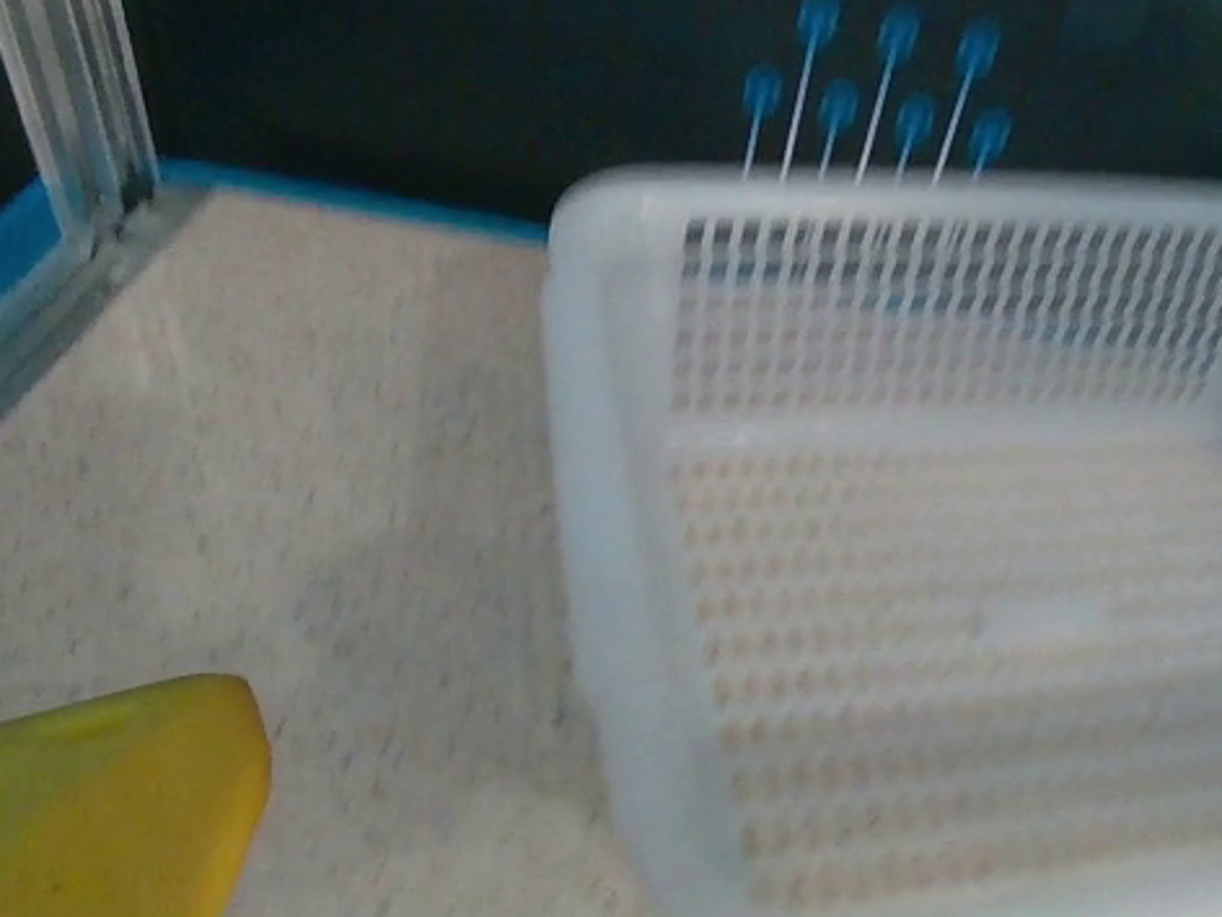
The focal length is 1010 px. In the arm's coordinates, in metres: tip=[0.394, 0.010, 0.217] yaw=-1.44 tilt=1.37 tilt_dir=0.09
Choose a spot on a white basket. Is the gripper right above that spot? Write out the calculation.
White basket: pixel (972, 496)
Going straight down, the gripper lands: below the picture
Offset right in the picture ≈ 0.121 m
Offset up in the picture ≈ 0.233 m
Picture right, in the arm's axes = (cos(yaw), sin(yaw)) = (cos(-1.44), sin(-1.44)) = (0.130, -0.991)
Picture up, in the arm's axes = (-sin(yaw), cos(yaw)) = (0.991, 0.130)
Move = offset right × picture right + offset up × picture up = 0.121 × (0.130, -0.991) + 0.233 × (0.991, 0.130) = (0.247, -0.090) m
New position = tip + move = (0.394, 0.010) + (0.247, -0.090) = (0.641, -0.080) m
Length of the move = √(0.247² + (-0.090)²) = 0.263 m
Lined up (within 0.02 m)? 0.263 ≥ 0.02, so no
